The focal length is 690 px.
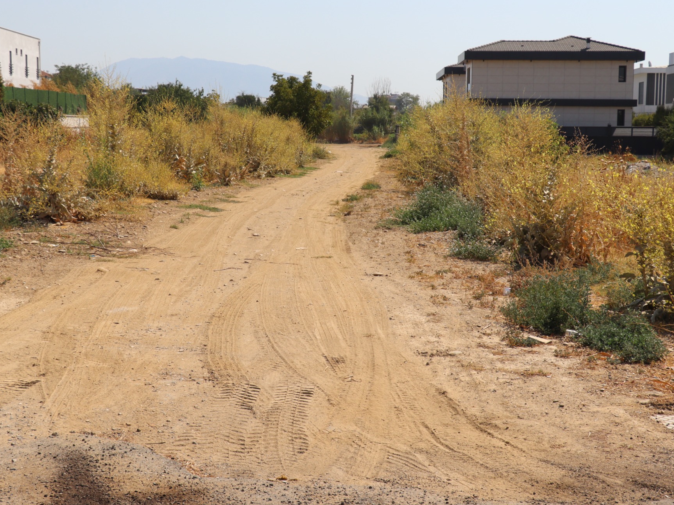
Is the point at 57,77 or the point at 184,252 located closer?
the point at 184,252

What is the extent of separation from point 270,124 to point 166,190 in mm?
10481

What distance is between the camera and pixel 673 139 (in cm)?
3526

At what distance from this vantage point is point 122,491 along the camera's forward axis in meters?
4.07

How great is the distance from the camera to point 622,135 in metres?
38.4

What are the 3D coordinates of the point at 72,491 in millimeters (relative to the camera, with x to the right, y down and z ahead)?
(-1579, 1425, 4051)

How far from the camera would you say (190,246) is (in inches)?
488

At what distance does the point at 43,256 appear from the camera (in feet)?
35.4

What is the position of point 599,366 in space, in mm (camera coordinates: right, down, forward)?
(2417, 1055, 6534)

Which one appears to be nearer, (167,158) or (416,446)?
(416,446)

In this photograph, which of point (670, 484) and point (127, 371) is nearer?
point (670, 484)

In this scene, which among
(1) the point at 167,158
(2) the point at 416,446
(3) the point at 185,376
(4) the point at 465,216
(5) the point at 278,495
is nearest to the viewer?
(5) the point at 278,495

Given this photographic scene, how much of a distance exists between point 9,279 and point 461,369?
6.23 m

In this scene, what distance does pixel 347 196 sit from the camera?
68.2 ft

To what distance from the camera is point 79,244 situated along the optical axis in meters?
11.9

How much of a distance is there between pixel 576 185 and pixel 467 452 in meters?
6.78

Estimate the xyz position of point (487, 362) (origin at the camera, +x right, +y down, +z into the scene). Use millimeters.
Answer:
(1439, 1054, 6751)

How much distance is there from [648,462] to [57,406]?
14.2ft

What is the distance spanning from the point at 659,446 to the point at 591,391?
107 cm

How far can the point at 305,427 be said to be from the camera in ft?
17.1

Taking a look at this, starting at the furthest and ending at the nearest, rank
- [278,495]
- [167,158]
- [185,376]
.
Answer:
1. [167,158]
2. [185,376]
3. [278,495]

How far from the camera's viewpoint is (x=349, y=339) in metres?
7.40

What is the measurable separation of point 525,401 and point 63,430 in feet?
11.9
